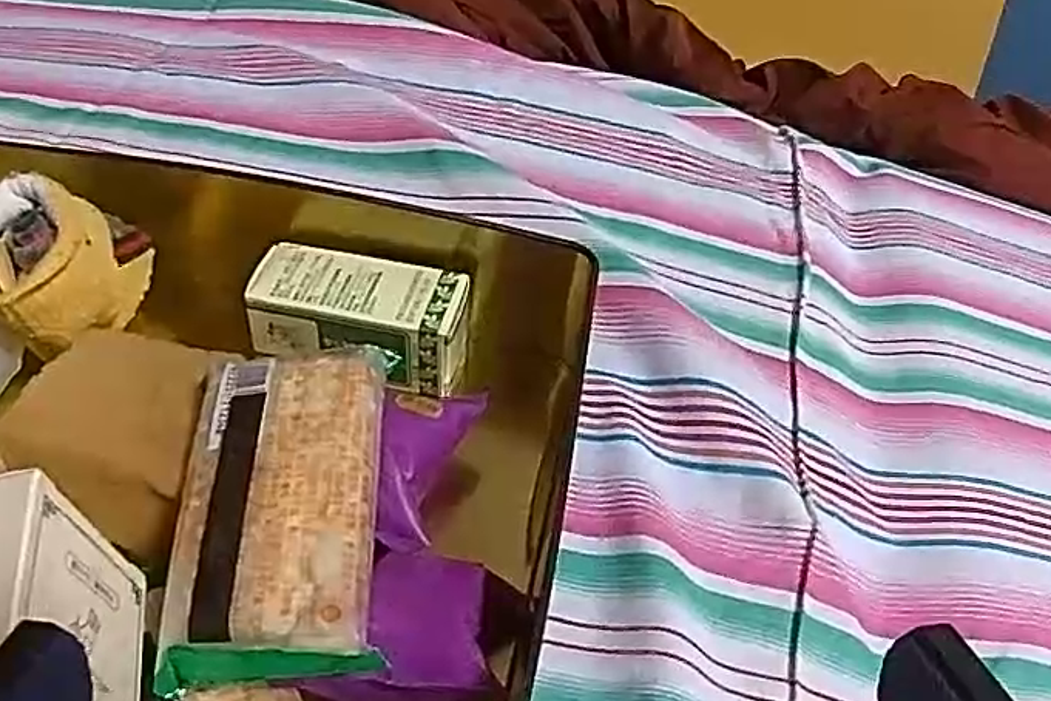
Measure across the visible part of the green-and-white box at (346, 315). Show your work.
Actual span ~ 7.4 cm
Edge pixels: (246, 298), (467, 337)
Span in the image = sqrt((467 - 246)**2 + (337 - 298)**2) = 224 px
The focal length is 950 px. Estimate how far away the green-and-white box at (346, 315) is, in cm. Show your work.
Distance from the camera = focal length * actual span / span in the image = 950 * 7.4 / 224 = 31.4 cm
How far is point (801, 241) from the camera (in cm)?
40.7
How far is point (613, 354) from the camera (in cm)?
33.9
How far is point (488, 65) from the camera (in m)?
0.479
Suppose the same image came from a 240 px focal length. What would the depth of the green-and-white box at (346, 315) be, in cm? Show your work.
Distance from the camera = focal length * actual span / span in the image = 240 * 7.4 / 224 = 7.9 cm
